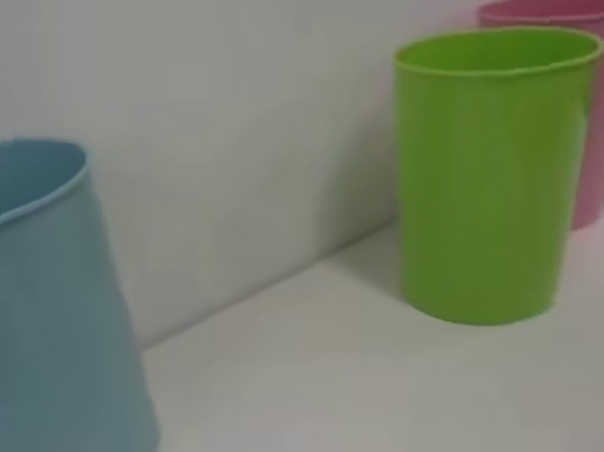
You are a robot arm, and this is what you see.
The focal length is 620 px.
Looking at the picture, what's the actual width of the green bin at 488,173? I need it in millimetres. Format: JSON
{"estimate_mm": 148}
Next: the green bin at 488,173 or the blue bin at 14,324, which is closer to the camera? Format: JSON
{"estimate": "blue bin"}
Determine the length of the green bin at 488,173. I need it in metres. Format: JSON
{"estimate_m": 0.271}
